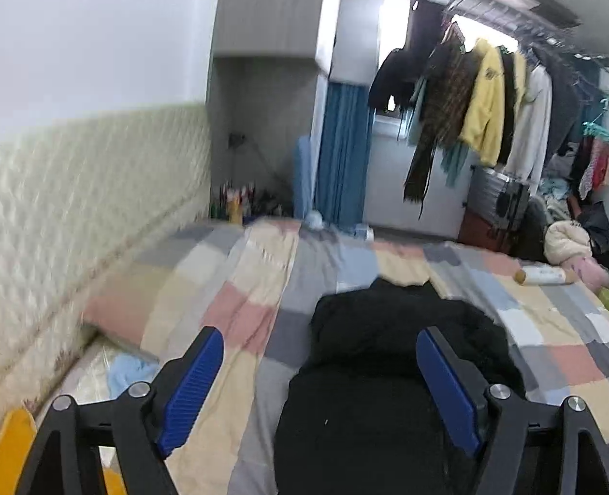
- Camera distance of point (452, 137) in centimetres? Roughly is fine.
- 125 cm
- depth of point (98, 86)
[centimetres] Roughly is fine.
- 58 cm
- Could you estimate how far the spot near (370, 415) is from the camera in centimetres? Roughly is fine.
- 46 cm
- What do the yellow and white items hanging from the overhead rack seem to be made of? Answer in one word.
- Fabric
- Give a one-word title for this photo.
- Bedroom
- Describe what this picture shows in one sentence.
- A gripper with two blue-padded fingers is held over a bed with a patchwork-patterned cover and a black garment lying on it, with clothes hanging from a rack in the background.
